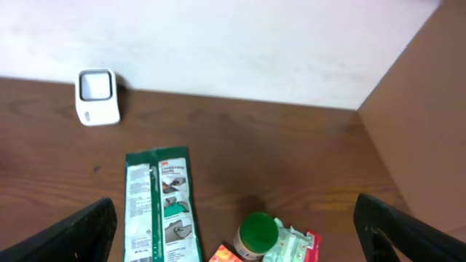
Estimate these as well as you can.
**Using the camera on my hand, how far up or down is the white-green pouch located at x=291, y=244 from where I point?**
32.1 centimetres down

**Using the camera on my hand, how far up or down is the green-lidded jar located at x=255, y=234 from where I point?**
26.0 centimetres down

**What is the depth gap between the gripper fingertips and the white-green pouch located at x=291, y=244, along the approach direction only?**
approx. 25.3 centimetres

**Looking at this frame, should the TCP go left to align with the green-lidded jar located at x=255, y=234? Reply YES or NO.**
NO

